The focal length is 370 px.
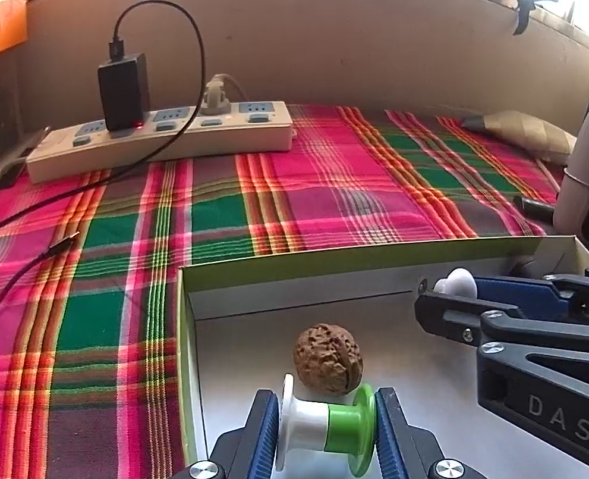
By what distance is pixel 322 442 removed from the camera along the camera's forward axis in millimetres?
102

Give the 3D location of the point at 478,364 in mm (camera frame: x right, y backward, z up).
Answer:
(51, -89, -33)

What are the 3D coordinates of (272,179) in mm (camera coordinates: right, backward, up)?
(-17, -280, 46)

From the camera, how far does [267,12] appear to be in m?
0.393

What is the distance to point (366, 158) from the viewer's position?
1.069 ft

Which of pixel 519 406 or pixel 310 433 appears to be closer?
pixel 519 406

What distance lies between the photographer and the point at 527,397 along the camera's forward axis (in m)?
0.071

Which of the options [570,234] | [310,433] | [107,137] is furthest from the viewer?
[107,137]

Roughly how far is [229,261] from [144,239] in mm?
96

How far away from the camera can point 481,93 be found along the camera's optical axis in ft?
1.540

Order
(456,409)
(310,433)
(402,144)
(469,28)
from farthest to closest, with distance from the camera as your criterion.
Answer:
(469,28)
(402,144)
(456,409)
(310,433)

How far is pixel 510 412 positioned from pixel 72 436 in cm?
16.3

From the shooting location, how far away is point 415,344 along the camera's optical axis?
162 millimetres

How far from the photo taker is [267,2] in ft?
1.263

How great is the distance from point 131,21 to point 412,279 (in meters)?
0.440

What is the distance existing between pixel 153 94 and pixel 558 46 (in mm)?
602

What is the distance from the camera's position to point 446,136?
0.407 metres

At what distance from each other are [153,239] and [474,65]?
48.3 cm

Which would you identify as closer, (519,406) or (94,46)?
(519,406)

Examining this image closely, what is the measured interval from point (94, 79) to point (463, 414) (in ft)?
1.681

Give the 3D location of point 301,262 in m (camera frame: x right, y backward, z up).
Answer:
(0.003, -0.160, -0.010)

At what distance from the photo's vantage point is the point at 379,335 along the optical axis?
0.166m

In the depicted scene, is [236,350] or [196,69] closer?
[236,350]
